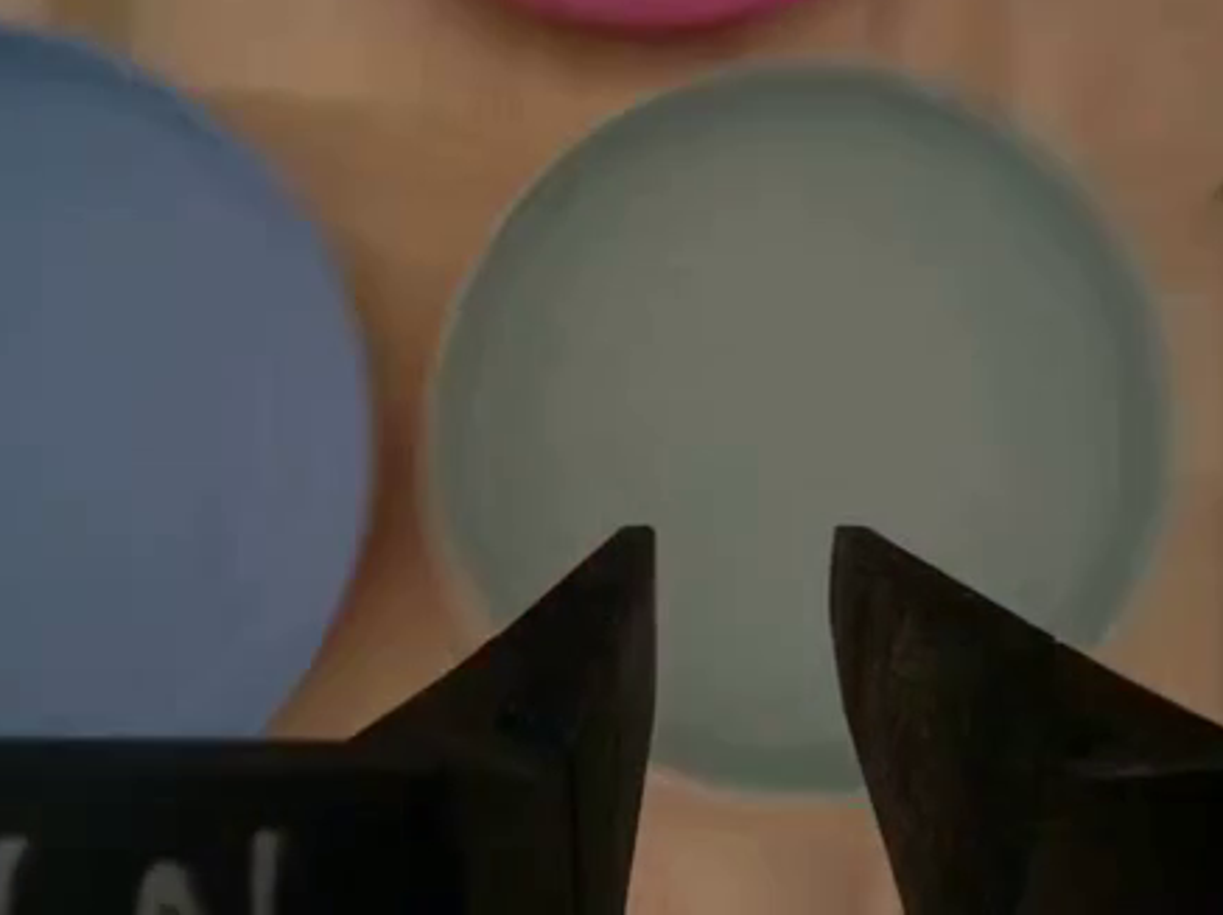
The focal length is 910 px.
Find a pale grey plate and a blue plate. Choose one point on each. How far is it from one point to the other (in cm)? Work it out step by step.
Pale grey plate: at (801, 331), depth ≈ 24.3 cm
Blue plate: at (74, 449), depth ≈ 22.1 cm
Difference across the image ≈ 18.5 cm
Depth difference = 24.3 − 22.1 = 2.2 cm
Distance = √(difference across the image² + depth difference²) = √(18.5² + 2.2²) = 18.6 cm
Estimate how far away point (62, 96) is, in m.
0.21
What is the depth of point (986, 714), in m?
0.07
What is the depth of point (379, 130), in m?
0.24
